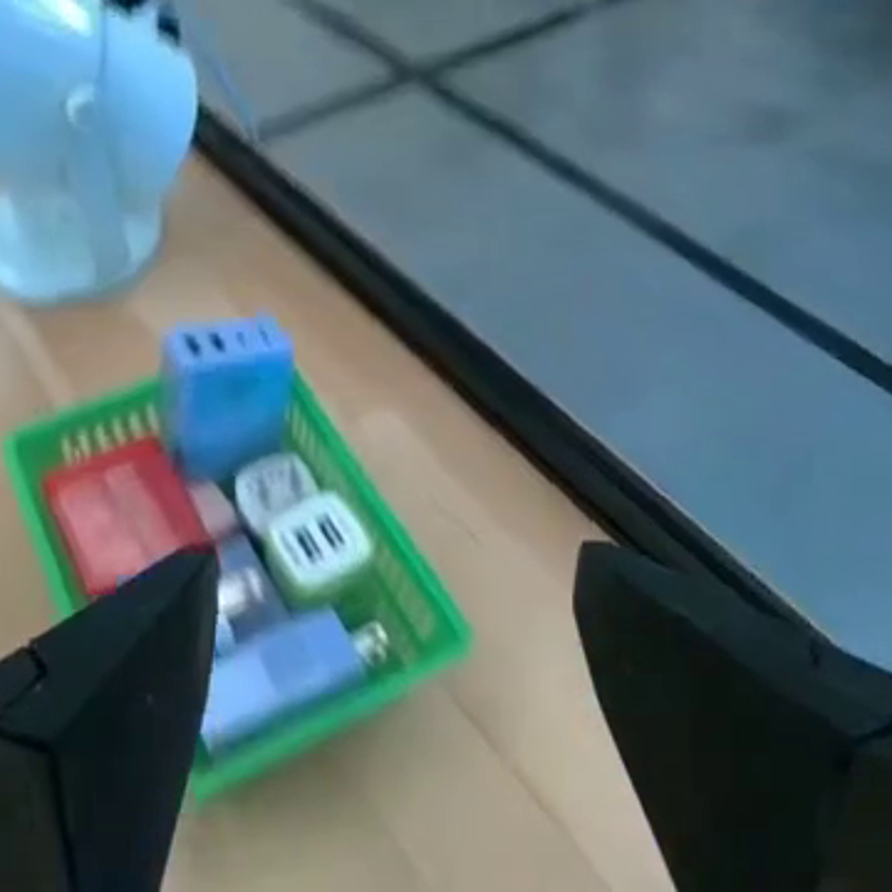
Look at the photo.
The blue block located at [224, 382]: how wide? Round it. Roughly 5 centimetres.
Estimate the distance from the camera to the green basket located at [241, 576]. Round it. Roughly 27 centimetres.
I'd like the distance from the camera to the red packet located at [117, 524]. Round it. Roughly 28 centimetres.
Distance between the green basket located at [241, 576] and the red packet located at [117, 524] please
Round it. Roughly 5 centimetres.
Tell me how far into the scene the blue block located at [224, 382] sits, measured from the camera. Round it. Roughly 29 centimetres.
